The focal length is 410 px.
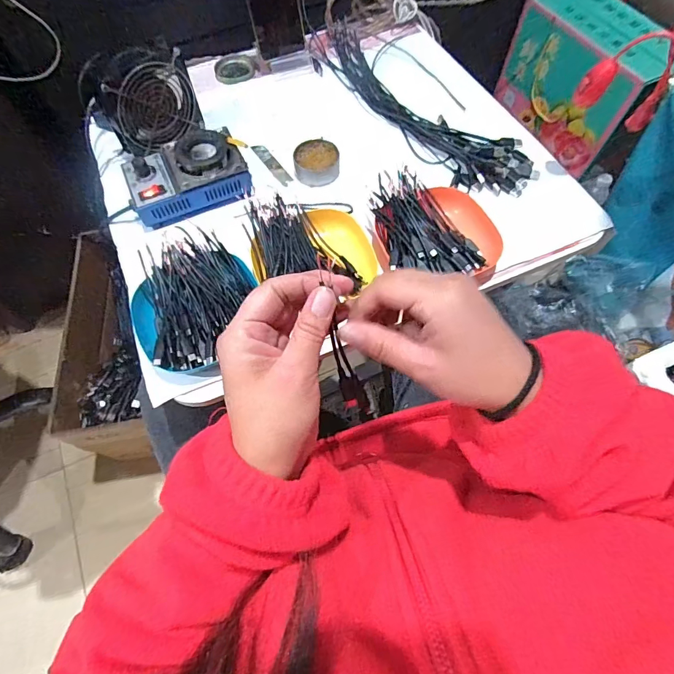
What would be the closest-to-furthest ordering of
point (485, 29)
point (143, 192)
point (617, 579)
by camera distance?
point (617, 579) < point (143, 192) < point (485, 29)

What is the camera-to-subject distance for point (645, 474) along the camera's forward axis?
9.97 inches

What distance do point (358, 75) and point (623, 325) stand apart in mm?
749

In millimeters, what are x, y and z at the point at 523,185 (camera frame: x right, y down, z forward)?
(252, -205, 556)

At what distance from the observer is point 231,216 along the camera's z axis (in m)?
0.491

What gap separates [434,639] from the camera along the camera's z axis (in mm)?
207

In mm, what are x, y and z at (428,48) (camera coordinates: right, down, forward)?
(155, -491, 698)

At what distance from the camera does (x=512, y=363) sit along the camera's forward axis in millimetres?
245

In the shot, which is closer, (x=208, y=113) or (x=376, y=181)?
(x=376, y=181)

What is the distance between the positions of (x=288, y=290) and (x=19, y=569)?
3.162 ft

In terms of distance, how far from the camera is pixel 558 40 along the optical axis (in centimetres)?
82.0

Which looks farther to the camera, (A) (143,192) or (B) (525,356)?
(A) (143,192)

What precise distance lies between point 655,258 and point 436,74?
51.5cm

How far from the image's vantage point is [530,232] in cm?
52.6

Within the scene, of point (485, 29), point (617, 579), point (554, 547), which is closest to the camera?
point (617, 579)

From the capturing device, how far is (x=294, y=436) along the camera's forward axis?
9.37 inches

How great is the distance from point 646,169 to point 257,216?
2.196 ft

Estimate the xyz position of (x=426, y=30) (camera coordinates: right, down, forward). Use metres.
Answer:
(0.158, -0.542, 0.725)

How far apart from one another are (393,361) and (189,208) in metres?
0.396

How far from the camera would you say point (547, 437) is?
0.243 metres

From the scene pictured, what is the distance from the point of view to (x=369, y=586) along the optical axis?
0.243 metres

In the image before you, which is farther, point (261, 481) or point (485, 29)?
point (485, 29)

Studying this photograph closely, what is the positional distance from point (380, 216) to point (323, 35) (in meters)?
0.432
